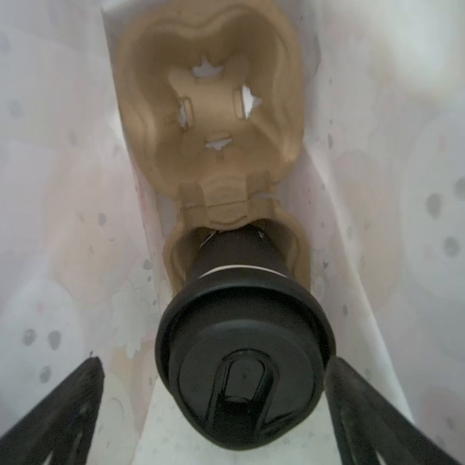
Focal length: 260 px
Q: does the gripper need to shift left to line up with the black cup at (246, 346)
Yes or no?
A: no
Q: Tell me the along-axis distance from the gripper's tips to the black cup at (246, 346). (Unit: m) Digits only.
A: 0.02
